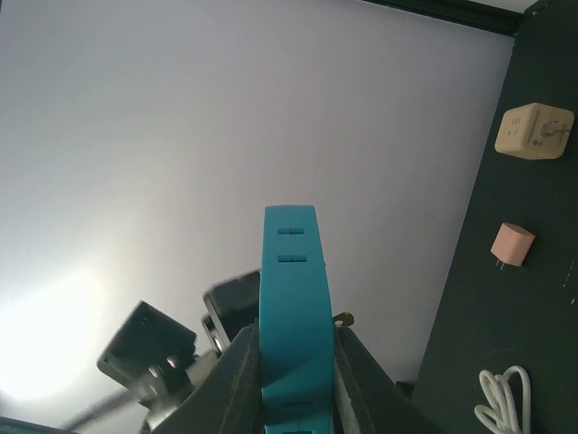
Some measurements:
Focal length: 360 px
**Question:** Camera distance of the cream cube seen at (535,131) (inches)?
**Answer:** 16.7

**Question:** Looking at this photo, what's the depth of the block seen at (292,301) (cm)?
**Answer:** 8.2

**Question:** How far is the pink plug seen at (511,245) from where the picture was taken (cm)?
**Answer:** 44.8

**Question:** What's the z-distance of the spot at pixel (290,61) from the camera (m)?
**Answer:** 0.679

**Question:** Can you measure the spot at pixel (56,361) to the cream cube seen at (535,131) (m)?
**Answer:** 0.948

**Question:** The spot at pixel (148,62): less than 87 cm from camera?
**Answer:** Yes.

